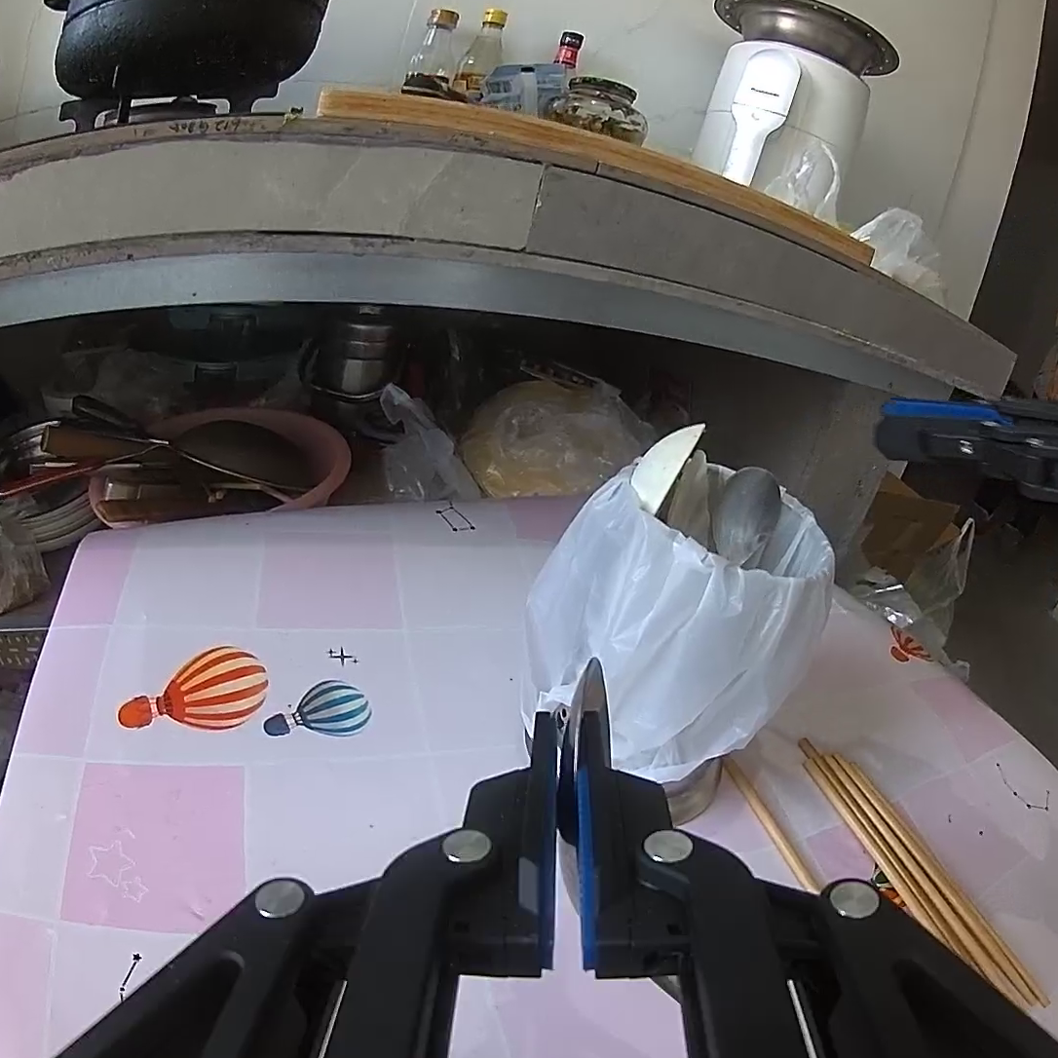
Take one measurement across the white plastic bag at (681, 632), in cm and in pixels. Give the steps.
True size ≈ 11.8 cm
Edge pixels: (560, 539), (779, 708)
Apparent size = √((779 - 560)² + (708 - 539)²) = 277 px
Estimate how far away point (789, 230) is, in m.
0.36
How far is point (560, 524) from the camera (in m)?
0.53
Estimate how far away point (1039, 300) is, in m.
2.89
